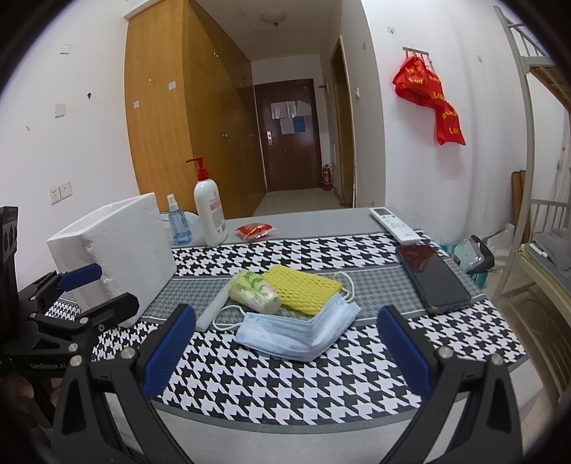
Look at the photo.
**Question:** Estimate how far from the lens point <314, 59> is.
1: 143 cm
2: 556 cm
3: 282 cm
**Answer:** 3

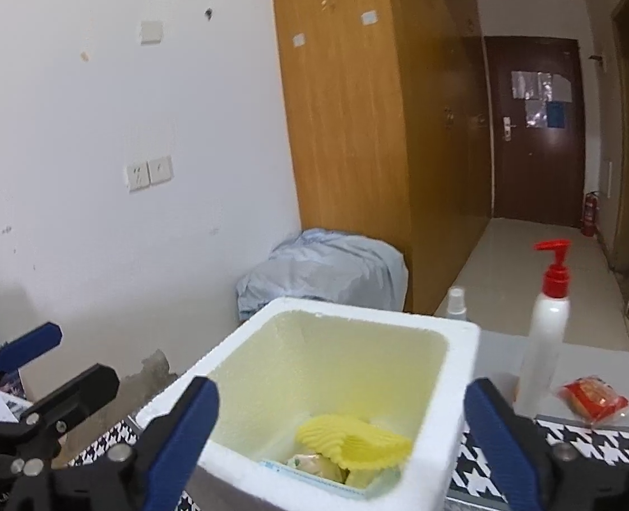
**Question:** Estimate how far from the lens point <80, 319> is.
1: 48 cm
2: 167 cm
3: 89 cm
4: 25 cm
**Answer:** 3

